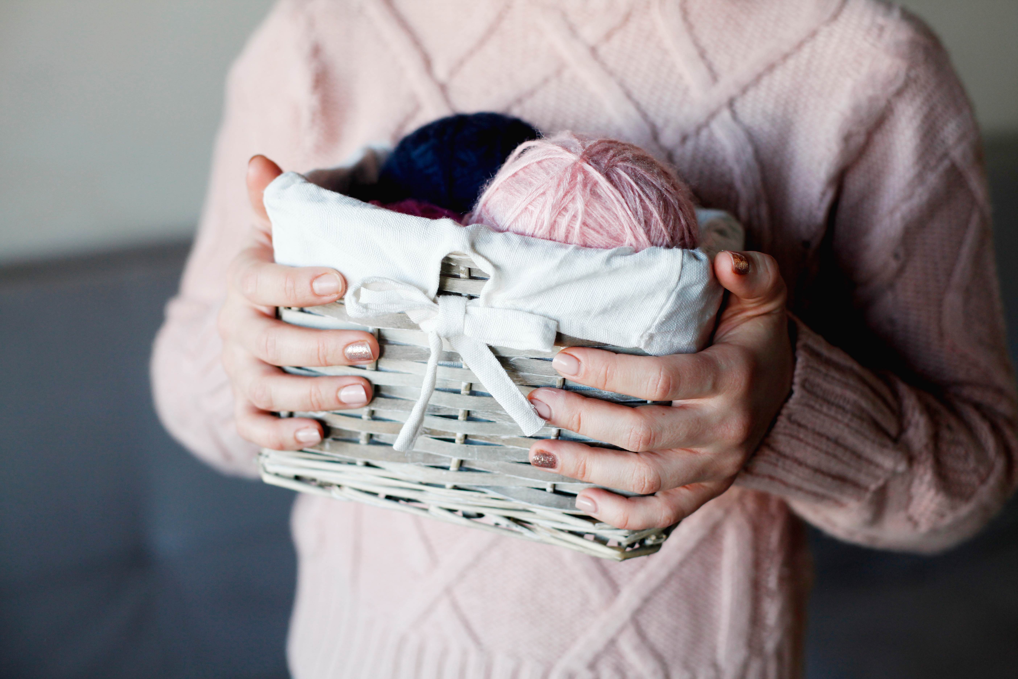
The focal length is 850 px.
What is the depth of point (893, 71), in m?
0.504
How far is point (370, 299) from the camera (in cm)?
35.6
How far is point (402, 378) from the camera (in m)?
0.377
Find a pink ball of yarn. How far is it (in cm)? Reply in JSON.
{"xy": [588, 195], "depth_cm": 38.2}
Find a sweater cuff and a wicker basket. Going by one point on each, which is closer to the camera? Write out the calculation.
Sweater cuff: at (828, 431), depth ≈ 47.2 cm
Wicker basket: at (449, 440), depth ≈ 38.8 cm
Comparison: 38.8 < 47.2
Closer to the camera: wicker basket
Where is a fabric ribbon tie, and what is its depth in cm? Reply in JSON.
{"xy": [463, 340], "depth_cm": 35.5}
